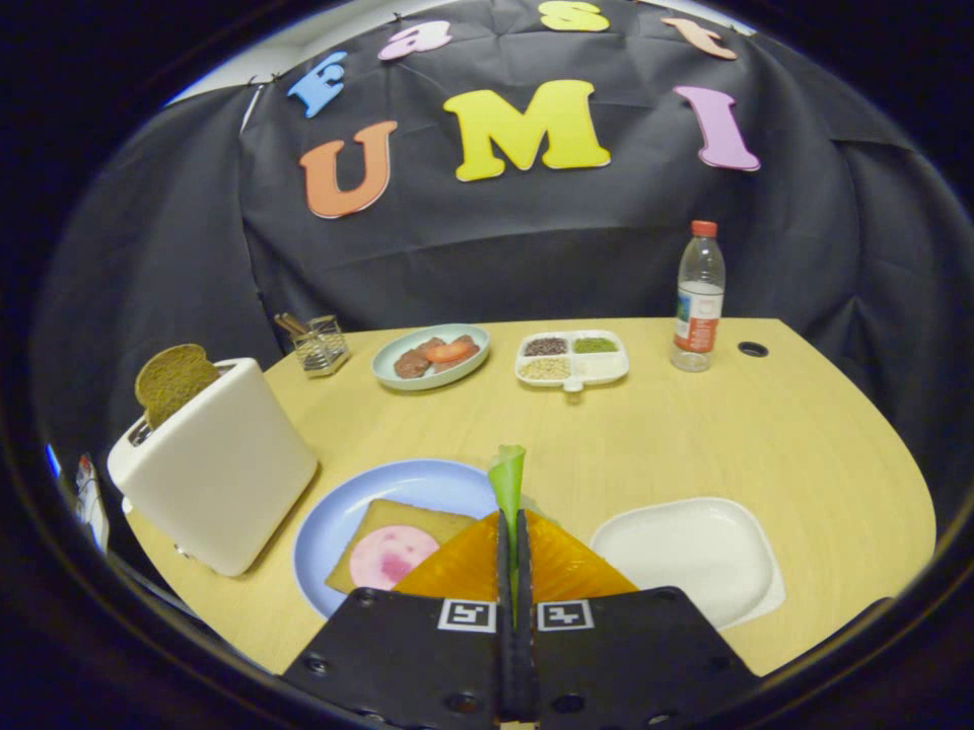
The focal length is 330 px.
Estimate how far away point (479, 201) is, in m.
0.66
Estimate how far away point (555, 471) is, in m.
0.30
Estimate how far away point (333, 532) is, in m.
0.22
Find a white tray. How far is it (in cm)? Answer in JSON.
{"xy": [599, 368], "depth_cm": 44.2}
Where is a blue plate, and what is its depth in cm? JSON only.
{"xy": [440, 485], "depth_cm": 27.6}
